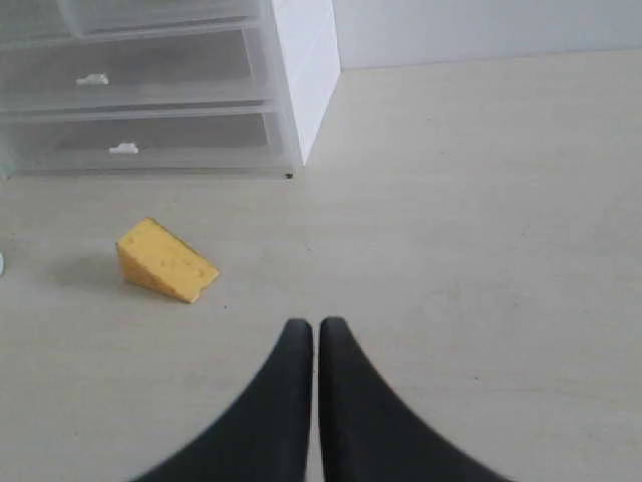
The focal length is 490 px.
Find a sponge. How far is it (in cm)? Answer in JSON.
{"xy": [166, 261], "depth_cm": 36.3}
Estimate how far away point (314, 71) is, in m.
0.533
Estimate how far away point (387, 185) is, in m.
0.448
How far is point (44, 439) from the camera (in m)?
0.295
